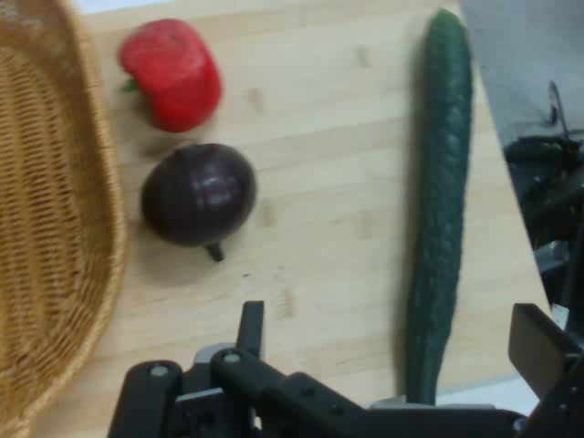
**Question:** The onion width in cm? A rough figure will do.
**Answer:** 7 centimeters

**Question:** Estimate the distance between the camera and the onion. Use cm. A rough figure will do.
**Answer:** 36 centimeters

